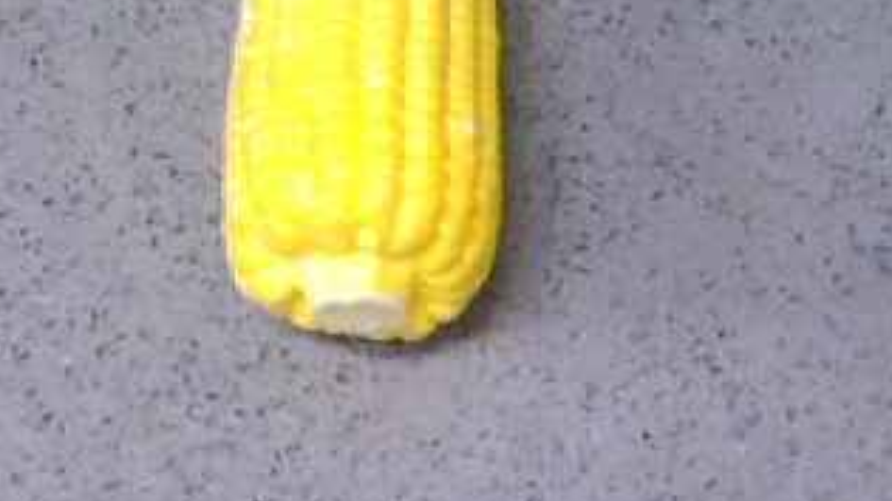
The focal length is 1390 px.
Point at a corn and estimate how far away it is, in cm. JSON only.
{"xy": [363, 159], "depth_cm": 23.9}
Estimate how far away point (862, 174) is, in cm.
28.9
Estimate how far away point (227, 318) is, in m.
0.28
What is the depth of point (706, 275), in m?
0.28
